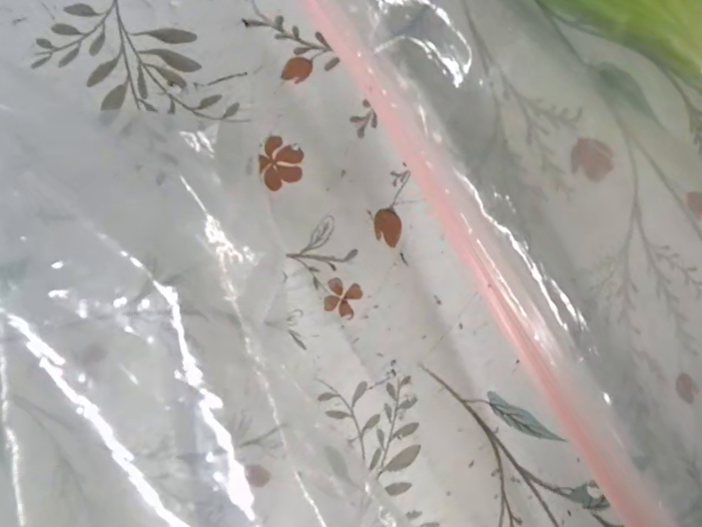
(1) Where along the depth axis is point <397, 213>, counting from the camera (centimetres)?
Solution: 22.2 centimetres
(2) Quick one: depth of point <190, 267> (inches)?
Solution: 8.6 inches
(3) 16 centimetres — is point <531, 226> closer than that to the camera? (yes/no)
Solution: no
